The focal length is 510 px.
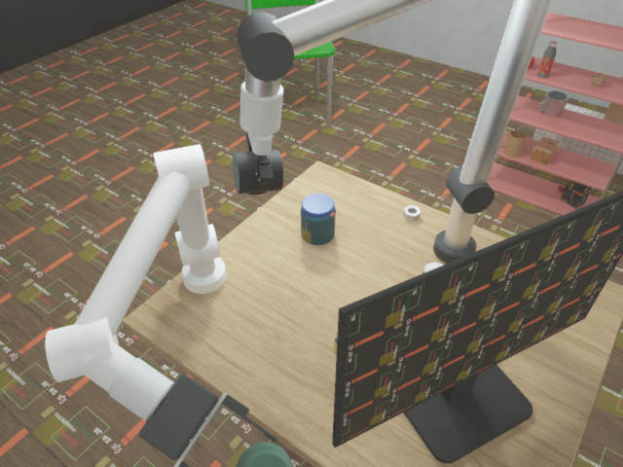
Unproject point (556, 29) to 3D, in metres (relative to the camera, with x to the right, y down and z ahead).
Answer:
(0.959, -0.799, 1.994)

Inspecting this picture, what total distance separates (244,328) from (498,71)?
0.710 metres

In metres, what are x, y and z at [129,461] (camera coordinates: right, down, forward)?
(-0.555, 0.697, 1.555)

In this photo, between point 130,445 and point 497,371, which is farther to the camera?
point 130,445

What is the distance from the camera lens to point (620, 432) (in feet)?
5.293

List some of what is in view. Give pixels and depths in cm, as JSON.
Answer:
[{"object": "monitor", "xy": [469, 332], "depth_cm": 76.6}, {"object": "mug", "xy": [249, 176], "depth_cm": 91.0}, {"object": "jar", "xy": [317, 219], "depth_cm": 120.5}]

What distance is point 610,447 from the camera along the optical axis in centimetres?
157.9

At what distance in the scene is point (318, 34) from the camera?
75.4 centimetres

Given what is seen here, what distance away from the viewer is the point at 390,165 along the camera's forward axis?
2673mm

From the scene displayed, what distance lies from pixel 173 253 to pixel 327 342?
1322 millimetres

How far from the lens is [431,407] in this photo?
940 mm

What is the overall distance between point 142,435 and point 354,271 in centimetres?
64.0

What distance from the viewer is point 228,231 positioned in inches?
91.01

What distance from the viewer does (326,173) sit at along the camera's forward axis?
1487 millimetres

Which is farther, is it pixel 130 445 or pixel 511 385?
pixel 130 445

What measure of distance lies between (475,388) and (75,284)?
1697 millimetres

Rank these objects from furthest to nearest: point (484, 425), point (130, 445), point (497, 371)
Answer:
point (130, 445)
point (497, 371)
point (484, 425)

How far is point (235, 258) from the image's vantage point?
1.237 metres
